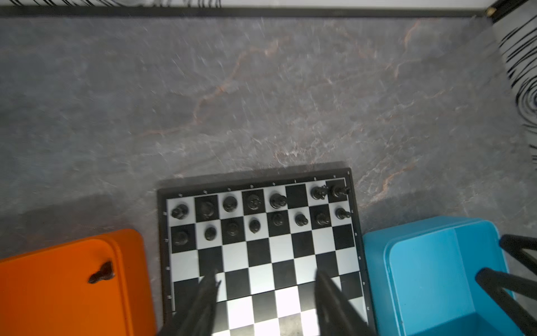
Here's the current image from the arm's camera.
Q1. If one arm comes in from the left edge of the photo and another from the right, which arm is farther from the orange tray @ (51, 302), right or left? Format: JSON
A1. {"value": "right"}

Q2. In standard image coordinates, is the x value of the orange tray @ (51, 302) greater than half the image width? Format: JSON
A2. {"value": "no"}

